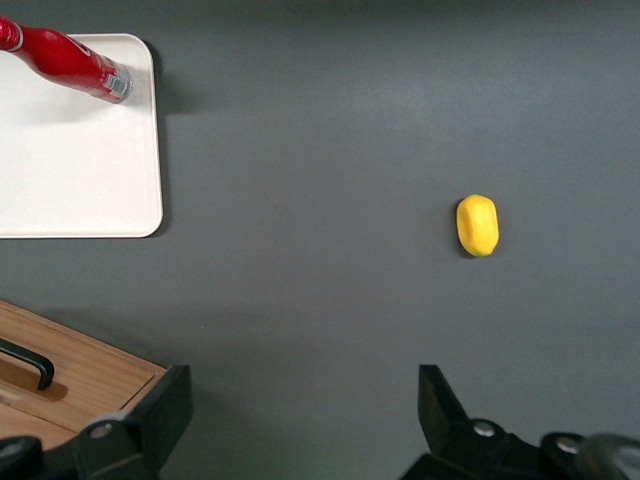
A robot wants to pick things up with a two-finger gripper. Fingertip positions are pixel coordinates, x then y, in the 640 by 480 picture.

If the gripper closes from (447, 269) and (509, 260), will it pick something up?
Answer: No

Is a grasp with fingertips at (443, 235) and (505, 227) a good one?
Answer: Yes

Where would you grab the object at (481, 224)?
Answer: [[473, 258], [475, 191]]

